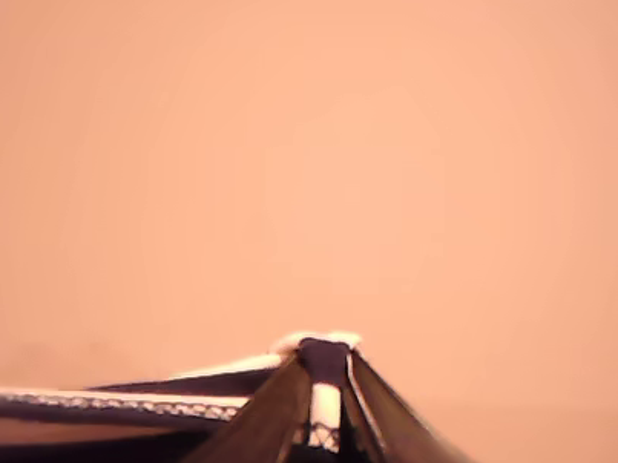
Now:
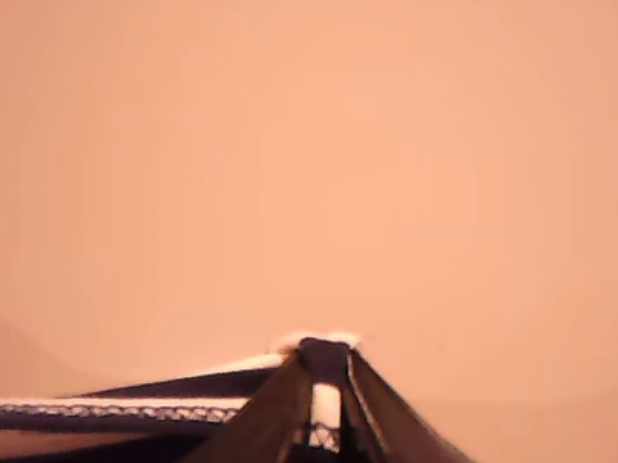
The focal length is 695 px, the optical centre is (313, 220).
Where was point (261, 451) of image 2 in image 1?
on the gripper
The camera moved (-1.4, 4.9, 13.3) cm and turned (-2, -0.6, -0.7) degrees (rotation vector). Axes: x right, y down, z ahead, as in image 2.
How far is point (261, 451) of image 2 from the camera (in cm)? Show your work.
Match in image 1: it moves with the camera, so can't triangulate
Estimated depth ≈ 9.1 cm
